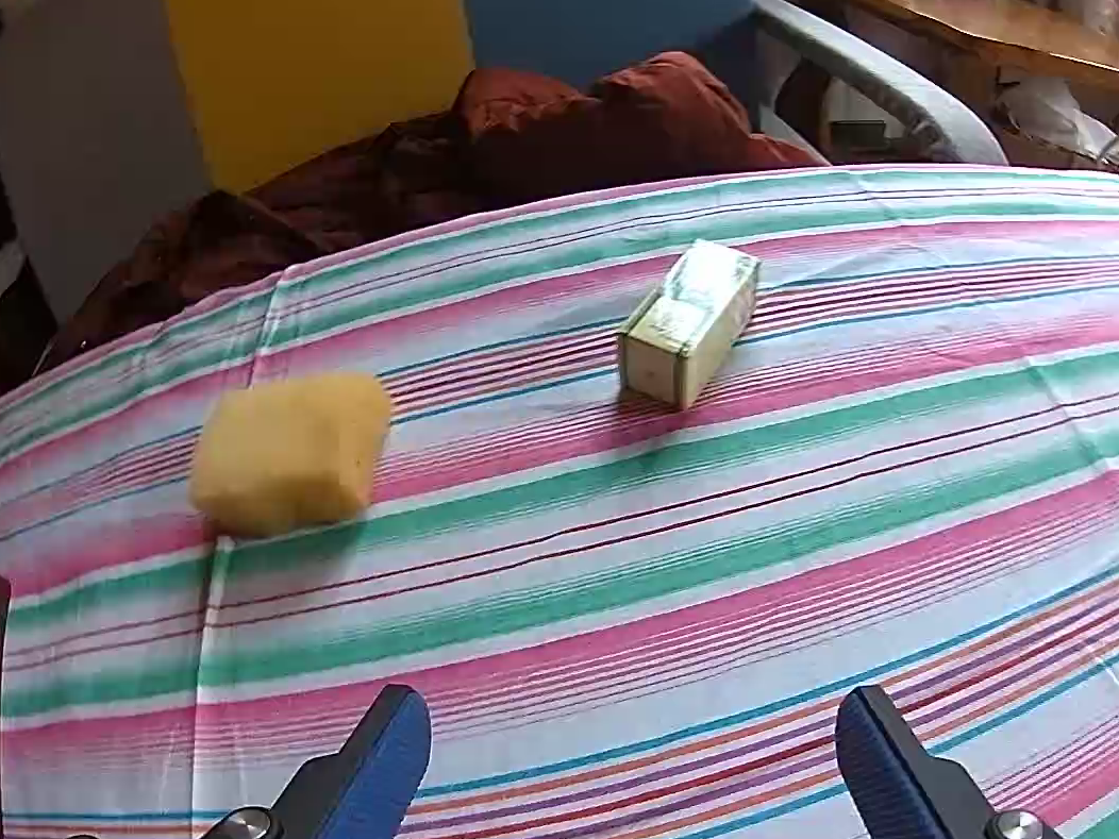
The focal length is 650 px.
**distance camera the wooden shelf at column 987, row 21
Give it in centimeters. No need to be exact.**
62 cm

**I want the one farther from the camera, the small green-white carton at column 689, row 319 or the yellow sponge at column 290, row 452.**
the small green-white carton

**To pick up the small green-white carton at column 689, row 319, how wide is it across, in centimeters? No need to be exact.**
4 cm

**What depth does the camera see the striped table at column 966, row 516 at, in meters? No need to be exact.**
0.22 m

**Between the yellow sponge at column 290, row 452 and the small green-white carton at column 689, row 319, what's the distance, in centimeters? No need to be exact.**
16 cm

